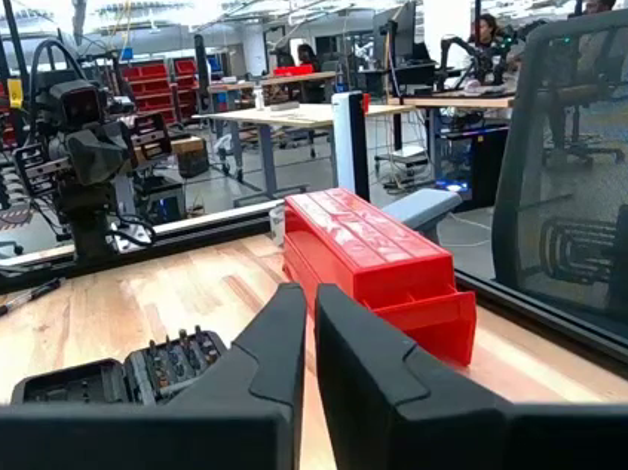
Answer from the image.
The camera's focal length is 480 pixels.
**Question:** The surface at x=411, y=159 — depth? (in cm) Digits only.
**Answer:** 318.0

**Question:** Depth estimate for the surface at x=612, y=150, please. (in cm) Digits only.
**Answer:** 70.7

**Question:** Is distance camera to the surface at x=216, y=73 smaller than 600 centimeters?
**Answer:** Yes

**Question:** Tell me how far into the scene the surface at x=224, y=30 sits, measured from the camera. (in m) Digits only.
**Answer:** 4.305

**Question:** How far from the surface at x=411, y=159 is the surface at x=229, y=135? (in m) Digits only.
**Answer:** 1.773

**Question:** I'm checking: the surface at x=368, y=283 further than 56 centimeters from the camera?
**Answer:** No

